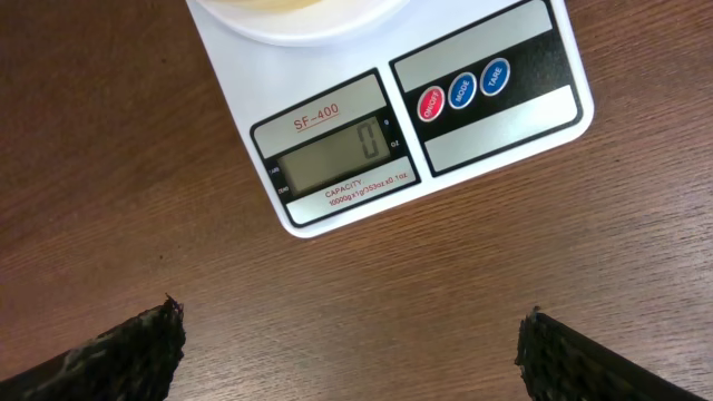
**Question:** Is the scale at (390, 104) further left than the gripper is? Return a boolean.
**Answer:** False

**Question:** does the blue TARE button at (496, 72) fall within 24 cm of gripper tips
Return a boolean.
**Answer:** True

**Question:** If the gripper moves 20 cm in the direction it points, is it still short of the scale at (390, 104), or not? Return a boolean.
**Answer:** False

